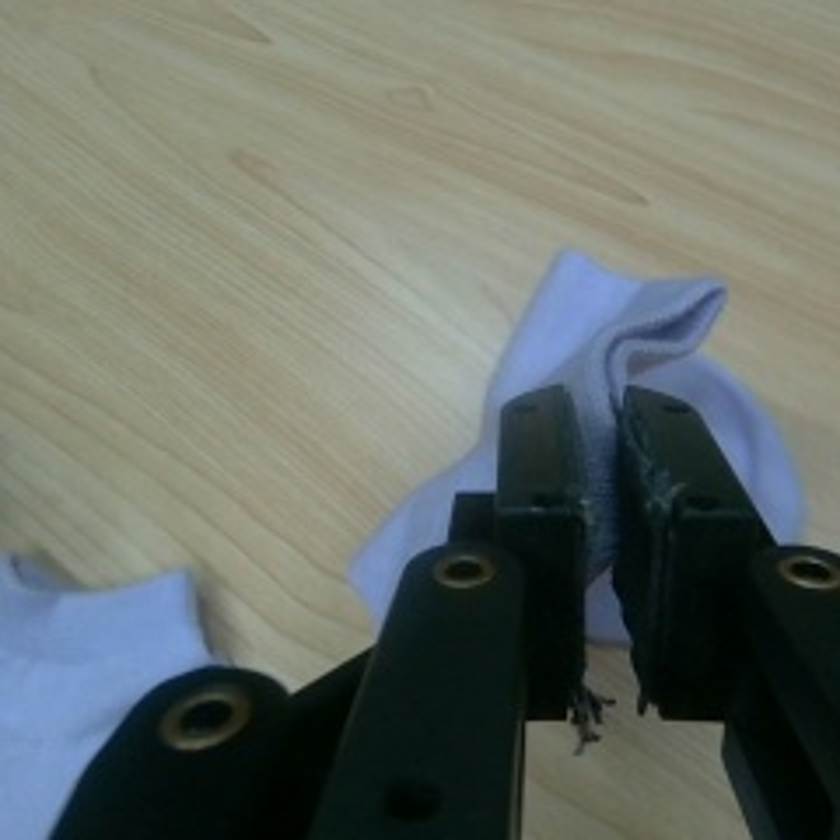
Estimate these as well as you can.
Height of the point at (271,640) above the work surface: 0.0 inches
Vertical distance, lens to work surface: 7.7 inches
